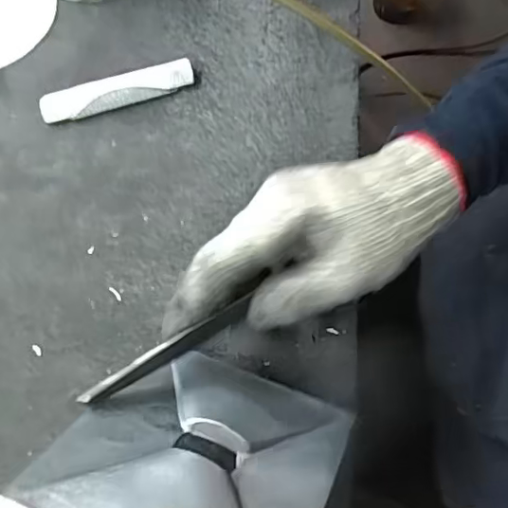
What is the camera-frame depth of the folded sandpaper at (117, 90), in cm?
42.4
